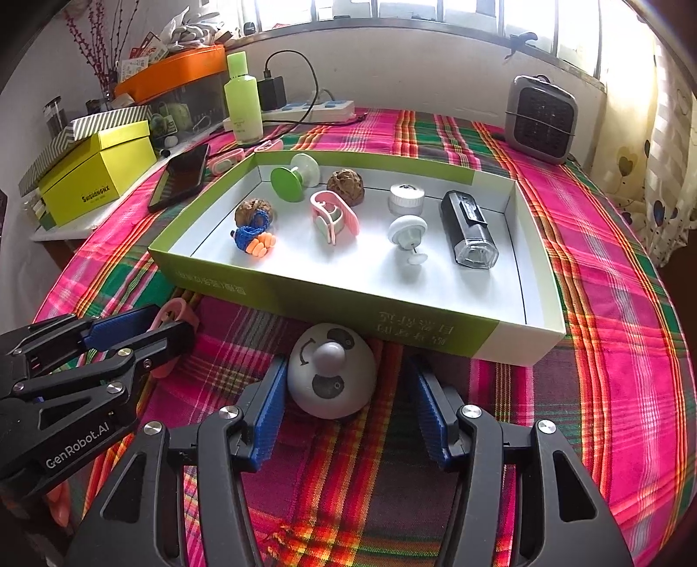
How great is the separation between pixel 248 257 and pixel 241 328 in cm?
5.7

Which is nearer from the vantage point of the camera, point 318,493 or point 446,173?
point 318,493

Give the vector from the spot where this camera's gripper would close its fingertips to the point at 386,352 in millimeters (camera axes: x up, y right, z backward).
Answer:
(7, 19, -3)

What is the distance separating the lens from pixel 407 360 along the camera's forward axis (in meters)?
0.13

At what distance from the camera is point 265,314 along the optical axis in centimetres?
15.0

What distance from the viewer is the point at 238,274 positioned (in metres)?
0.13

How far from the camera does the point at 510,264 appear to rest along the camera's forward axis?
0.16m

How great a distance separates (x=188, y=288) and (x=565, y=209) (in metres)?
0.37

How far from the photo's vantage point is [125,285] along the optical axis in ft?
0.58

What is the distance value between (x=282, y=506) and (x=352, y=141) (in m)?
0.36

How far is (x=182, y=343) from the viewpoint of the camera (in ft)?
0.41

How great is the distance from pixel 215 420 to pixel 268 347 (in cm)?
6.8

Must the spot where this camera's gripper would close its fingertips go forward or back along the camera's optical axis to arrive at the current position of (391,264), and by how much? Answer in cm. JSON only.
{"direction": "forward", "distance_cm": 3.8}

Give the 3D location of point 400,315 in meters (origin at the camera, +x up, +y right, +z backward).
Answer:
(-0.009, 0.023, -0.112)

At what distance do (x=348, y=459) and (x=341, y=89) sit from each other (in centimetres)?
66.6

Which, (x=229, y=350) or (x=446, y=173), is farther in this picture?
(x=446, y=173)

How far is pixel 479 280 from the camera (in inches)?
6.11

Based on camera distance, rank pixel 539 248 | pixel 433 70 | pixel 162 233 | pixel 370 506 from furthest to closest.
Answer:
pixel 433 70, pixel 162 233, pixel 539 248, pixel 370 506

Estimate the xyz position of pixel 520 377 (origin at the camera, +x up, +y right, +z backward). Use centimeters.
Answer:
(-4.5, 9.2, -11.5)

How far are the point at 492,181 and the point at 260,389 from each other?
0.710 ft

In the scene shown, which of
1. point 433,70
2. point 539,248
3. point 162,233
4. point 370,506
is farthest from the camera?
point 433,70

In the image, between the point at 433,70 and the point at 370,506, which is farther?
the point at 433,70

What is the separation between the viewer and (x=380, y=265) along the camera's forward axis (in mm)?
167

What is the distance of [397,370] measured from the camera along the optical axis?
0.13 m

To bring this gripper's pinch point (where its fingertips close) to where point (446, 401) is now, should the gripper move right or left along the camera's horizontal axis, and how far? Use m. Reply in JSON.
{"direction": "right", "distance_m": 0.033}

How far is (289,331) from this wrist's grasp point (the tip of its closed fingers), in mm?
38

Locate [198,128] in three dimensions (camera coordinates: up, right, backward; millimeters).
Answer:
(384, -345, -468)
